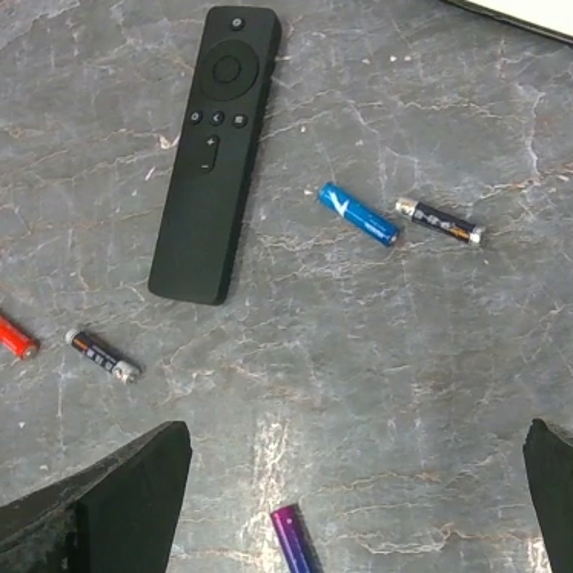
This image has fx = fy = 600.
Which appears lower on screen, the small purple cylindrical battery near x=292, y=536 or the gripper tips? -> The small purple cylindrical battery near x=292, y=536.
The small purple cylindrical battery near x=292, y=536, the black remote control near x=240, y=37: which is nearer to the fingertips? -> The small purple cylindrical battery.
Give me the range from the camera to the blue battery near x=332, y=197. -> 11.0 in.
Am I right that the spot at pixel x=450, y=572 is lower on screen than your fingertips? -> Yes.
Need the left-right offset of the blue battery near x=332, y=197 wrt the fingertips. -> 0.4 in to the left.
